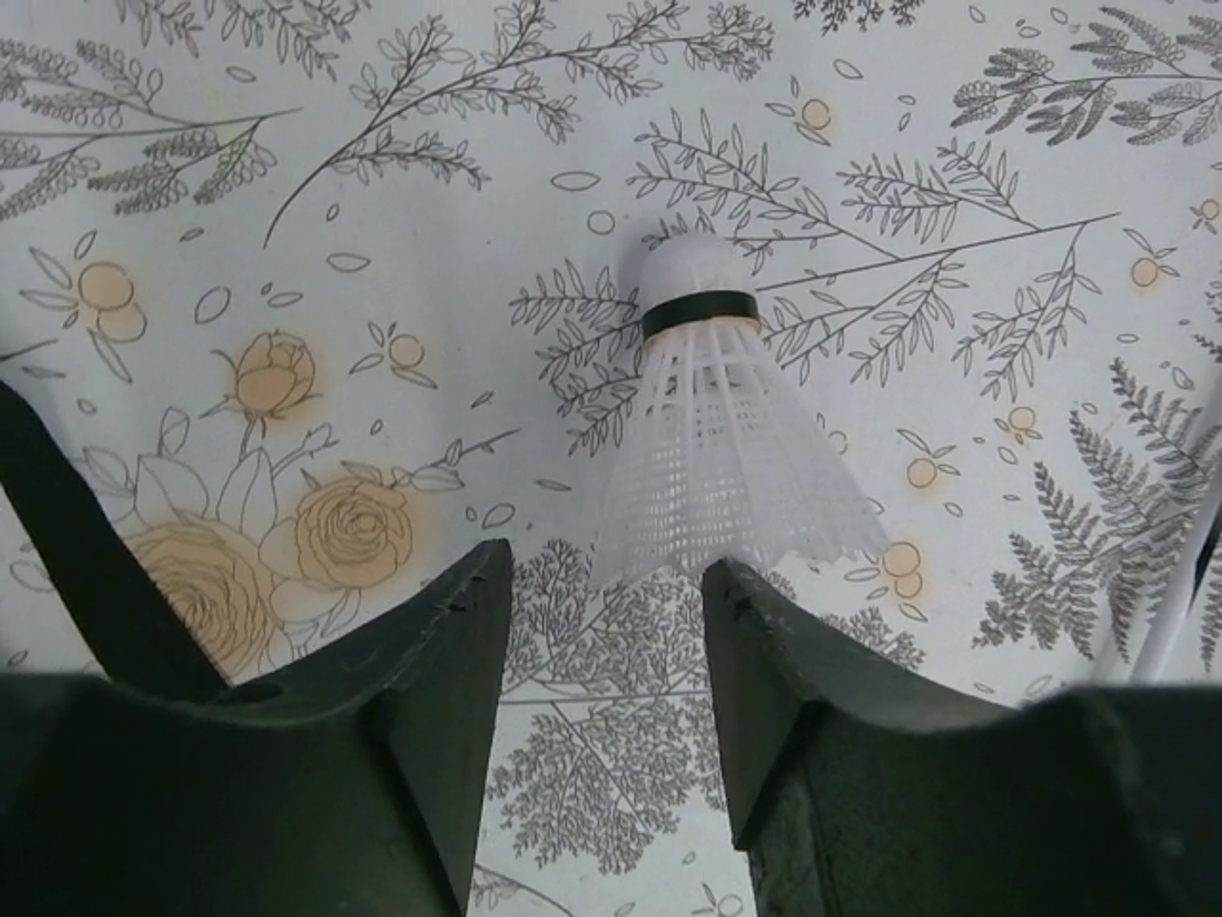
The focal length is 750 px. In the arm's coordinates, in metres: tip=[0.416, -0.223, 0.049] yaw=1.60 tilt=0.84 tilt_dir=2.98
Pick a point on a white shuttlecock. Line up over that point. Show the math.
White shuttlecock: at (728, 469)
Where the gripper would land: (576, 537)
Gap right in the image ≈ 0.029 m
Gap up in the image ≈ 0.018 m
Image right, in the arm's axes = (cos(yaw), sin(yaw)) = (cos(1.60), sin(1.60)) = (-0.029, 1.000)
Image up, in the arm's axes = (-sin(yaw), cos(yaw)) = (-1.000, -0.029)
Move = gap right × image right + gap up × image up = 0.029 × (-0.029, 1.000) + 0.018 × (-1.000, -0.029) = (-0.019, 0.028) m
Target = tip + move = (0.416, -0.223) + (-0.019, 0.028) = (0.397, -0.195) m
Length of the move = √((-0.019)² + 0.028²) = 0.034 m
Lined up already (within 0.02 m)? 0.034 ≥ 0.02, so no
